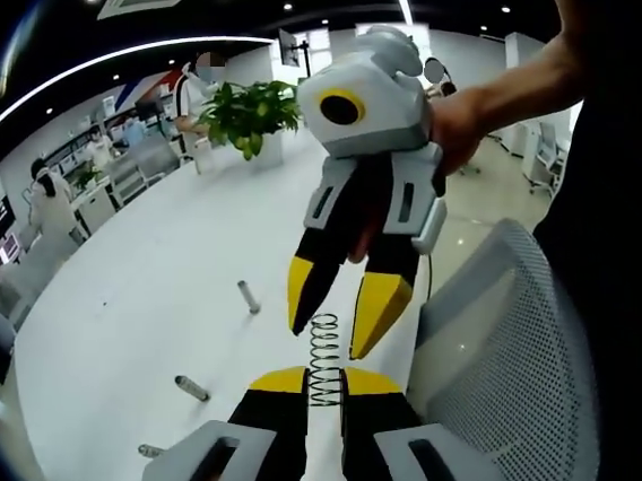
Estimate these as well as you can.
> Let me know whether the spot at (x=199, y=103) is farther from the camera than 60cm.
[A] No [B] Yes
B
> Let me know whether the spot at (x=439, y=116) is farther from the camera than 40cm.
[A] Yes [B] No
B
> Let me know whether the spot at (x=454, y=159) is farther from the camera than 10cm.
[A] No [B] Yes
B
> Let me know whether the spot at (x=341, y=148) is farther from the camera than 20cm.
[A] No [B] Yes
A
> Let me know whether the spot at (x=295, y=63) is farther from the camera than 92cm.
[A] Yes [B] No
A
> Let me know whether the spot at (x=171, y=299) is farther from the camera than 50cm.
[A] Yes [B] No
B
